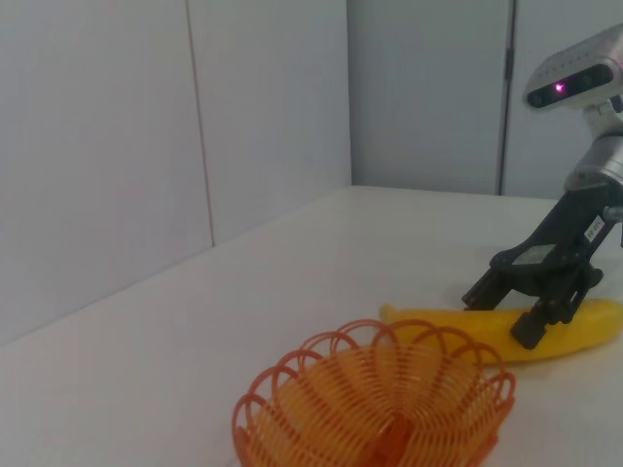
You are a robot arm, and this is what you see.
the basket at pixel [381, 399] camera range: 0.36 m.
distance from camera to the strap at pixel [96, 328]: Not in frame.
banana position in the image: [584, 327]
